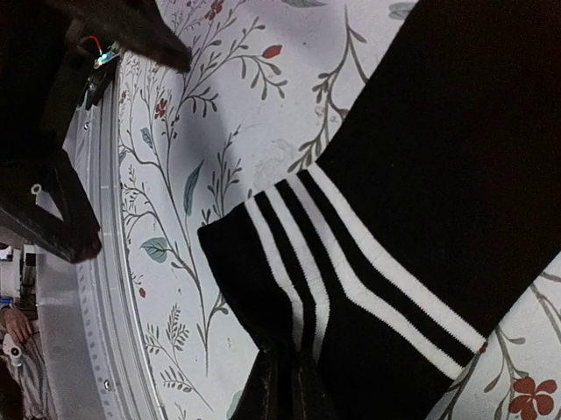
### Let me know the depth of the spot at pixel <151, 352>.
around 15.7 cm

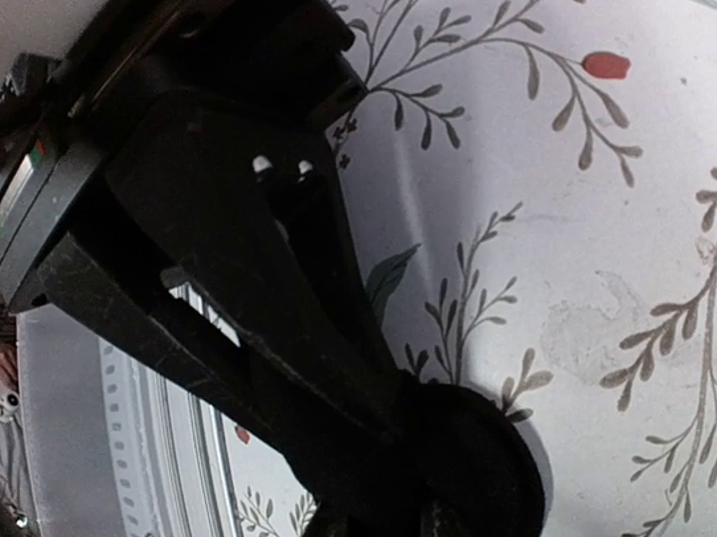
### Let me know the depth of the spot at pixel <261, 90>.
around 10.2 cm

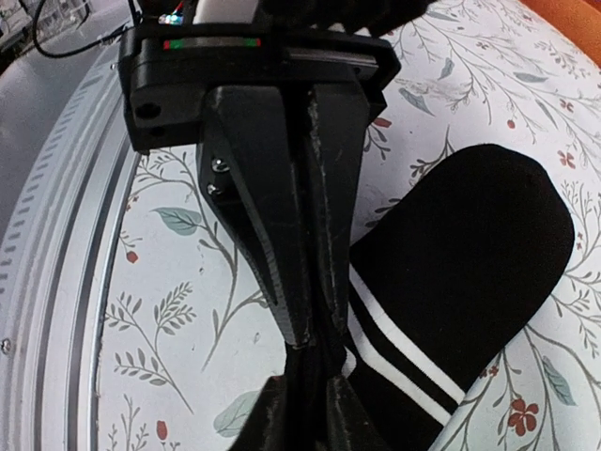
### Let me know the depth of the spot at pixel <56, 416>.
around 10.9 cm

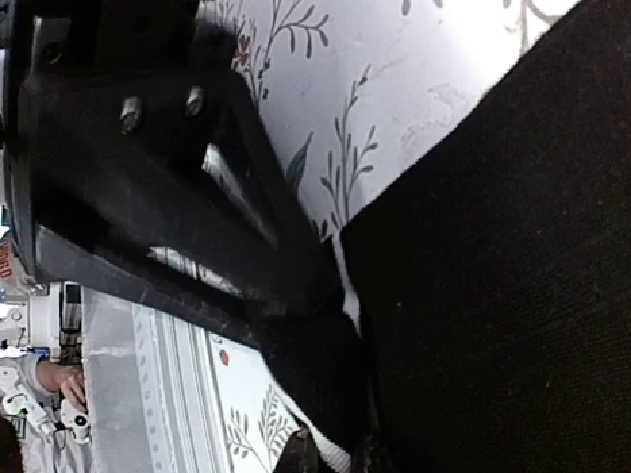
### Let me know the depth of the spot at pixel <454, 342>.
around 7.8 cm

